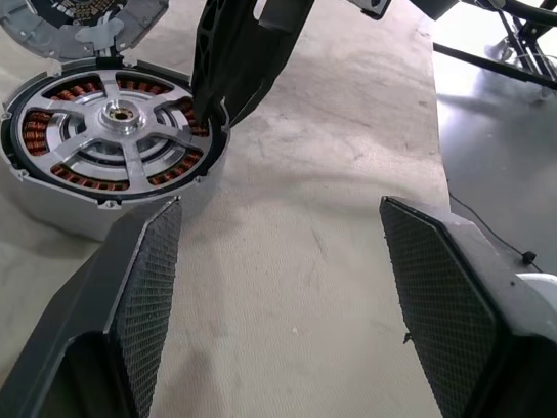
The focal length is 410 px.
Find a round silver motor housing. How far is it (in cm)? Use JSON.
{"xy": [84, 208], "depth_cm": 14.7}
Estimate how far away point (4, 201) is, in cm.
16.3
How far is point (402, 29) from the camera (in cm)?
38.9
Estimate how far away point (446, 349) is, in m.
0.07
